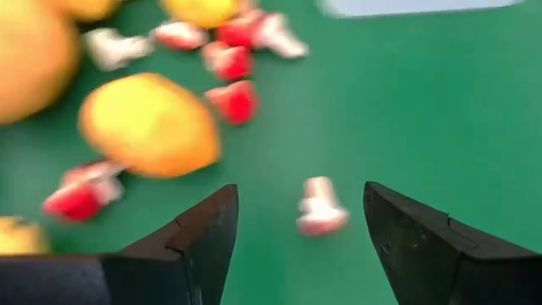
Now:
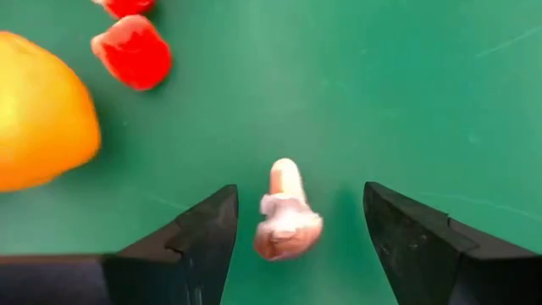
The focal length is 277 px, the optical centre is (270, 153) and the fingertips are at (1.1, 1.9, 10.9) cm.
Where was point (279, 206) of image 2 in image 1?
[314, 206]
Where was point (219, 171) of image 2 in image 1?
[281, 182]
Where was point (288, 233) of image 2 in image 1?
[321, 222]
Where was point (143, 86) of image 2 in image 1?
[238, 123]
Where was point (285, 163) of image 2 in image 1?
[321, 178]
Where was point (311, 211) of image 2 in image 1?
[340, 208]
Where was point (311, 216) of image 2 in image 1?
[338, 211]
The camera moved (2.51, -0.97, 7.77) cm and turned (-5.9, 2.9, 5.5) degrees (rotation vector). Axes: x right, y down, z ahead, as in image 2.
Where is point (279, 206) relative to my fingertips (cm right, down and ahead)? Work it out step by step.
Same point in image 1: (314, 206)
Lens distortion: small
Without the rotation = (314, 206) rotated by (5.9, -2.9, -5.5) degrees = (303, 173)
Parallax in y = 173 - 206 = -33 px
Pixels from centre = 173 - 153 = 20 px
Depth = (focal length * move down - pixels from centre * move ahead) / parallax = (277 * (-0.97) - 20 * 7.77) / (-33) = (-268.69 - 155.4) / (-33) = -424.09 / (-33) = 12.9 cm
Right of the camera = (x - centre x) * depth / focal length = (279 - 270) * 12.9 / 277 = 0.4 cm
Down from the camera = (y - centre y) * depth / focal length = (206 - 153) * 12.9 / 277 = 2.5 cm
Offset = (right, down, depth) - fingertips = (0.4, 2.5, 12.9) - (1.1, 1.9, 10.9) = (-0.7, 0.6, 2.0) cm
Would closing now pinch that exact spot? no
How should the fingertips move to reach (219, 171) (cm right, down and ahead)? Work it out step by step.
Same point in image 1: (281, 182)
Lens distortion: small
Without the rotation = (281, 182) rotated by (5.9, -2.9, -5.5) degrees = (268, 153)
Parallax in x = 268 - 219 = 49 px
Pixels from centre = 268 - 270 = -2 px
Depth = (focal length * move right - pixels from centre * move ahead) / parallax = (277 * 2.51 - (-2) * 7.77) / 49 = (695.27 - (-15.54)) / 49 = 710.81 / 49 = 14.5 cm
Right of the camera = (x - centre x) * depth / focal length = (219 - 270) * 14.5 / 277 = -2.7 cm
Down from the camera = (y - centre y) * depth / focal length = (171 - 153) * 14.5 / 277 = 0.9 cm
Offset = (right, down, depth) - fingertips = (-2.7, 0.9, 14.5) - (1.1, 1.9, 10.9) = (-3.8, -1.0, 3.6) cm
Would closing now pinch that exact spot? no
